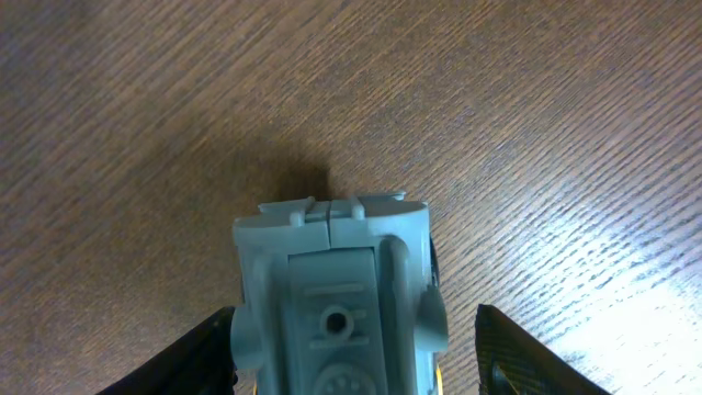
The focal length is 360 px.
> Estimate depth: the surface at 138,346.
141 millimetres
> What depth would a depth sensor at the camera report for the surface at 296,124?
136 millimetres
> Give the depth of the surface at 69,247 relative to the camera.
137 millimetres
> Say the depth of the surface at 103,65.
132 millimetres
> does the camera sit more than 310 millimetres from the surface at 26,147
no
